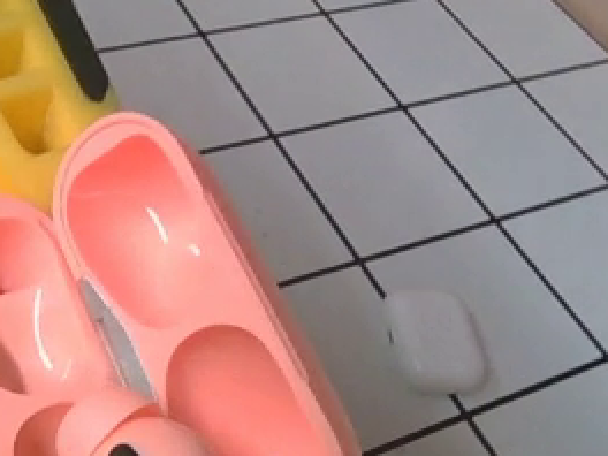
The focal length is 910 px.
What's farther from the viewpoint: the surface at (x=565, y=219) or the surface at (x=155, y=130)? Tell me briefly.
=> The surface at (x=565, y=219) is farther.
What's farther from the viewpoint: the surface at (x=162, y=240) or the surface at (x=254, y=148)? Tell me briefly.
=> The surface at (x=254, y=148) is farther.
In this image, is the surface at (x=93, y=256) over 18 centimeters away from the camera? Write 1 for yes and 0 for no.
=> 0
Let me know the depth of the surface at (x=10, y=374). I need it in cm. No need to be exact. Tell me briefly.
=> Its depth is about 11 centimeters.
Report the depth value at the surface at (x=63, y=452). I need it in cm. No need to be exact. Tell me briefly.
=> Maybe 10 centimeters.
In the actual world, the surface at (x=63, y=452) is how far from the surface at (x=254, y=148)? I need it in cm. No need to be exact. Tell me briefly.
=> About 46 centimeters apart.
